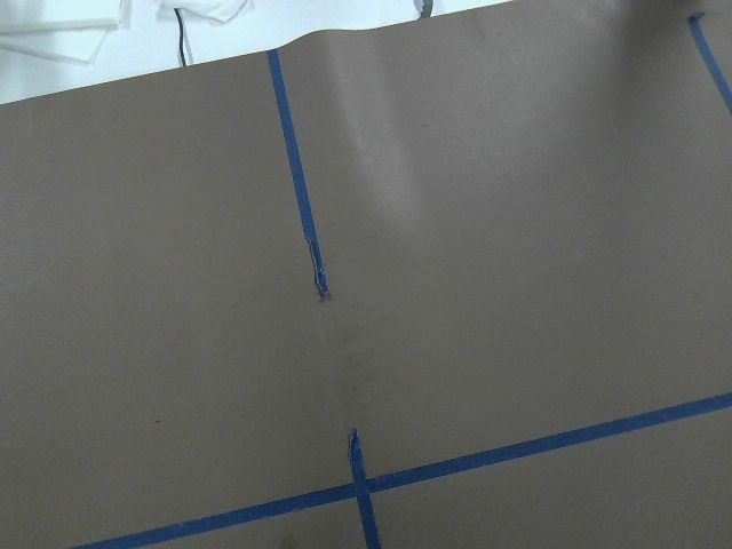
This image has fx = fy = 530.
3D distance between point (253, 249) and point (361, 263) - 93 mm
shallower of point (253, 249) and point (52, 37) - point (253, 249)
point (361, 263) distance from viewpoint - 444 mm
